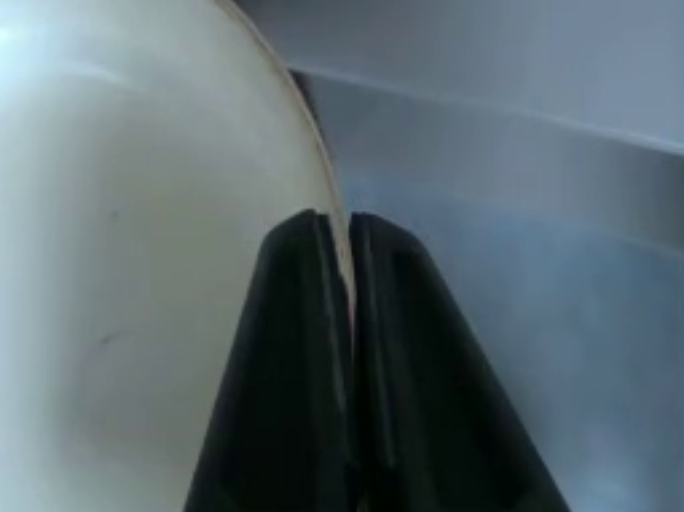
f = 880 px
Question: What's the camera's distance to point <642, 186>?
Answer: 779 millimetres

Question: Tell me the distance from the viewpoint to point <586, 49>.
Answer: 551 millimetres

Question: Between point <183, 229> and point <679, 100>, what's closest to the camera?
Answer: Point <183, 229>

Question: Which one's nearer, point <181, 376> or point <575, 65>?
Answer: Point <181, 376>

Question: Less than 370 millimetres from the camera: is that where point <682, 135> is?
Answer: No

